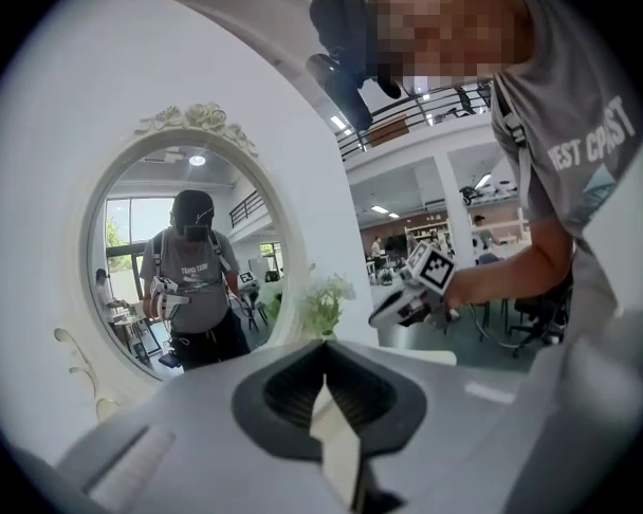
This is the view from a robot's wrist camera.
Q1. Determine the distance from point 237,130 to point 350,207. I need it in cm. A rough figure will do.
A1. about 79 cm

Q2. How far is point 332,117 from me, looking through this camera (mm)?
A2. about 4359 mm

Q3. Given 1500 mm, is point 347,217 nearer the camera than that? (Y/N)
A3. Y

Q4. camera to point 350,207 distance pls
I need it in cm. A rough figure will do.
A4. about 101 cm

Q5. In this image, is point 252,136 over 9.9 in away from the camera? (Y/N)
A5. Y

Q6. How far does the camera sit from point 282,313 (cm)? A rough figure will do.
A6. about 41 cm

